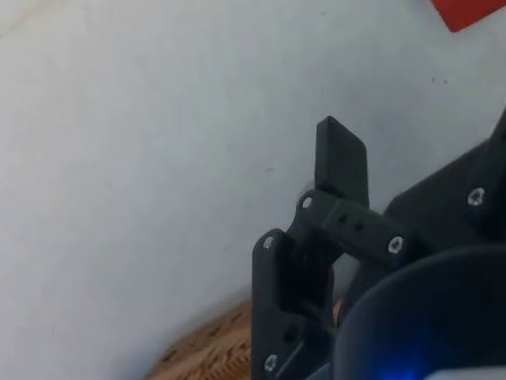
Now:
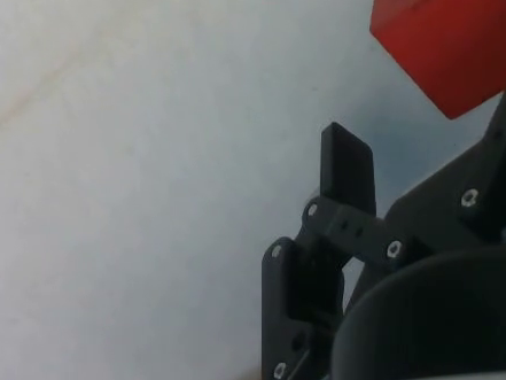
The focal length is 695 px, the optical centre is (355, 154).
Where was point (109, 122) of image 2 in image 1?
[127, 32]
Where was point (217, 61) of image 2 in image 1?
out of view
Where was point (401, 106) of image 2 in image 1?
[399, 35]
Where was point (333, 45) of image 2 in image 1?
out of view
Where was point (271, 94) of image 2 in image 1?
[283, 15]
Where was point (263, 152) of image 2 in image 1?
[268, 72]
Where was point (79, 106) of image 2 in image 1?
[101, 13]
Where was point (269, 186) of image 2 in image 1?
[269, 108]
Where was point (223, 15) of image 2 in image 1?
out of view
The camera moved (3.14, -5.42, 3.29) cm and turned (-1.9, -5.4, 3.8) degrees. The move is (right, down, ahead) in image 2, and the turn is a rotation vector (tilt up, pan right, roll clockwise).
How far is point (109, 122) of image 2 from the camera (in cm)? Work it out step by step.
Same point in image 1: (127, 32)
Lens distortion: small
Without the rotation = (127, 32) rotated by (1.9, 5.4, -3.8) degrees = (188, 25)
Parallax in y = 25 - 122 = -97 px
Pixels from centre = 25 - 154 = -129 px
Depth = (focal length · move down - pixels from centre · move ahead) / parallax = (695 · (-5.42) - (-129) · 3.29) / (-97) = (-3766.9 - (-424.41)) / (-97) = -3342.49 / (-97) = 34.5 cm
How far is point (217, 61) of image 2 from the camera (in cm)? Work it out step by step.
Same point in image 1: out of view, so can't triangulate
Estimated depth ≈ 31.7 cm
